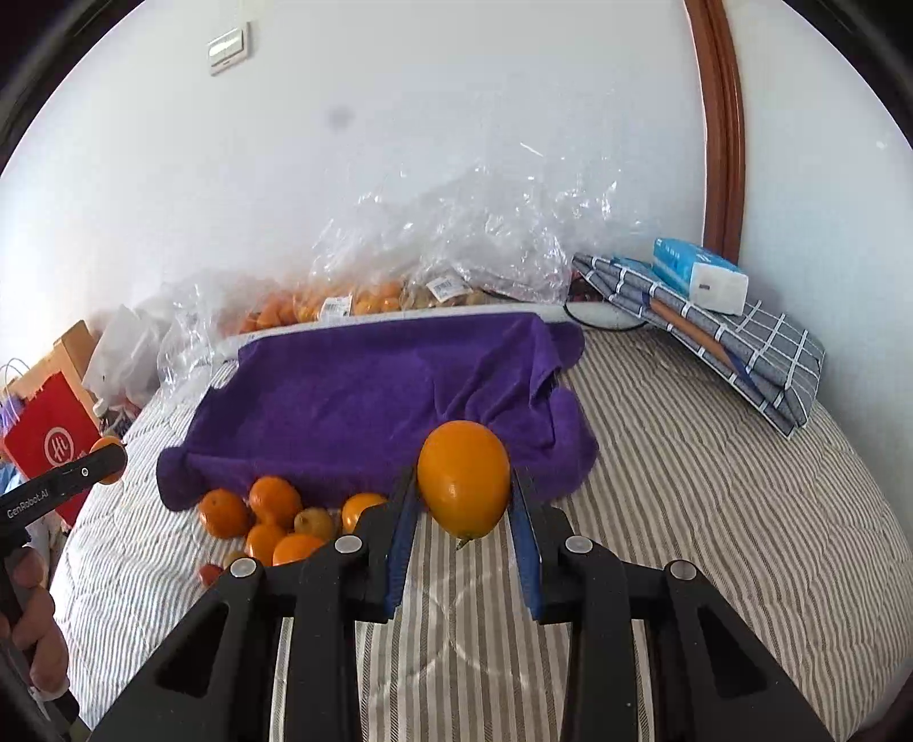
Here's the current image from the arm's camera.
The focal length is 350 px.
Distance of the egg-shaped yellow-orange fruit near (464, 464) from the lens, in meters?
~0.105 meters.
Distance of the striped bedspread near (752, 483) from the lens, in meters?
~0.199 meters.
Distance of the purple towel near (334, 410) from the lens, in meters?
~0.315 meters.
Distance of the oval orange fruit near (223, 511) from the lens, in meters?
~0.202 meters.
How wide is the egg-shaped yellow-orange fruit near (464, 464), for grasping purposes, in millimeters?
~29 millimeters.
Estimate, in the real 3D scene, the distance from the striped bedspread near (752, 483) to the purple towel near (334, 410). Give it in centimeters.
~37.1 centimeters.
